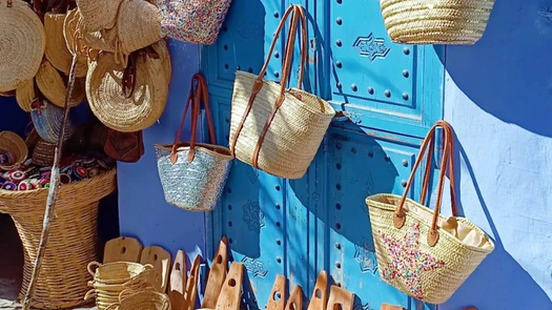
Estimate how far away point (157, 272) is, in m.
5.109
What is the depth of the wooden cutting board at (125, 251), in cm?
529.7
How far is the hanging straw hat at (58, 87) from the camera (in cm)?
516.8
